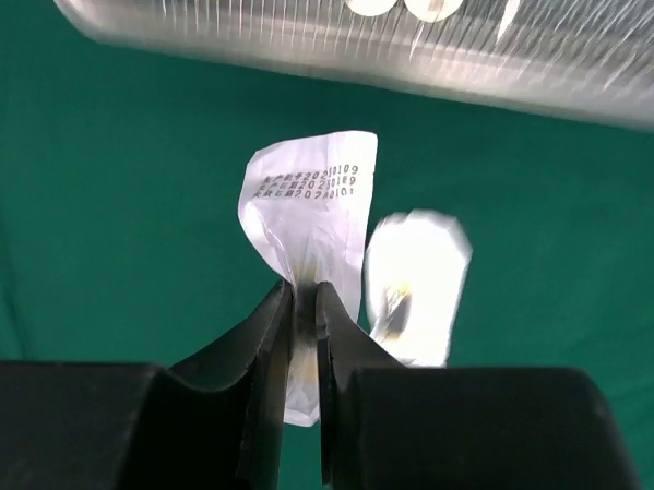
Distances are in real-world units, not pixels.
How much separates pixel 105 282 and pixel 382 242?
0.17 m

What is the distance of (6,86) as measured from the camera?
21.5 cm

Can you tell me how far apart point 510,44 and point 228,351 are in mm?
182

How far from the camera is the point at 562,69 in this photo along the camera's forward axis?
0.19m

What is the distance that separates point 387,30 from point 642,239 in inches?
6.65

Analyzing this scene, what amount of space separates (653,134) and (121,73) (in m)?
0.26

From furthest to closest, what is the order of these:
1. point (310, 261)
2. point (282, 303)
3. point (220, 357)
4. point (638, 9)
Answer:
point (638, 9)
point (310, 261)
point (282, 303)
point (220, 357)

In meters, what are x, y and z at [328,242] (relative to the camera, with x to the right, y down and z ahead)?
(0.000, -0.001, 0.144)

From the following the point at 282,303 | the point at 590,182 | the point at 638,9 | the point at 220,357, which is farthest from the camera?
the point at 590,182

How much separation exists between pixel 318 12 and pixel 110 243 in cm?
17.1

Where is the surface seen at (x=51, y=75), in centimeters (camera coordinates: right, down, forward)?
(-13.8, -8.5, 21.1)

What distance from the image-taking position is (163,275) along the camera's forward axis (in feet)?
0.83

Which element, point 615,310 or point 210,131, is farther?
point 615,310

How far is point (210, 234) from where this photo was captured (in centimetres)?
24.0

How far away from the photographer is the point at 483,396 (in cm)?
3.2

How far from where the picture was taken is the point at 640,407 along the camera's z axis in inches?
10.41

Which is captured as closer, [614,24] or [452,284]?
[614,24]

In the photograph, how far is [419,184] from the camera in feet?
0.72

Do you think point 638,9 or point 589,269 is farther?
point 589,269

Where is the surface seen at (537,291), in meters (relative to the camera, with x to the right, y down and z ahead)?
(0.118, 0.026, 0.238)

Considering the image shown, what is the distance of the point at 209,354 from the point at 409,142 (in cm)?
16.1

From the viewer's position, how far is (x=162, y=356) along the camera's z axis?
27.9 centimetres

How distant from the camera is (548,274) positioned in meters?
0.23
